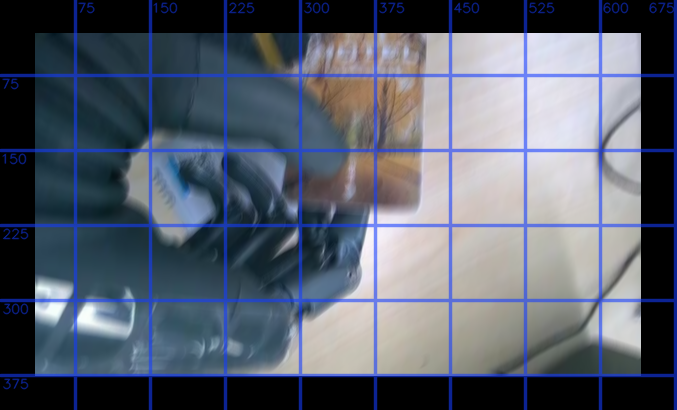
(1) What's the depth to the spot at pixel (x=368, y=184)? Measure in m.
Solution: 0.121
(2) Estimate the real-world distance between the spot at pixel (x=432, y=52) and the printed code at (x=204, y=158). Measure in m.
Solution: 0.175
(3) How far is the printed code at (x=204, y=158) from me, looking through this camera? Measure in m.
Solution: 0.177
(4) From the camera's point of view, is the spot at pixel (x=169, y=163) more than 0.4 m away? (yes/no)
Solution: no
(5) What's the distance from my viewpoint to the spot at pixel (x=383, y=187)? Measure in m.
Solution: 0.120
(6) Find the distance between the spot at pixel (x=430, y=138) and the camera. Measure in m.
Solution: 0.238
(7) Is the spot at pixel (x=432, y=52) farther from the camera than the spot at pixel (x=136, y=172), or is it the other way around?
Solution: spot at pixel (x=432, y=52)
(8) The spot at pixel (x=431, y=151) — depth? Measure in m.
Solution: 0.242
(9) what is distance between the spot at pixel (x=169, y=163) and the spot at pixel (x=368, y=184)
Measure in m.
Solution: 0.119
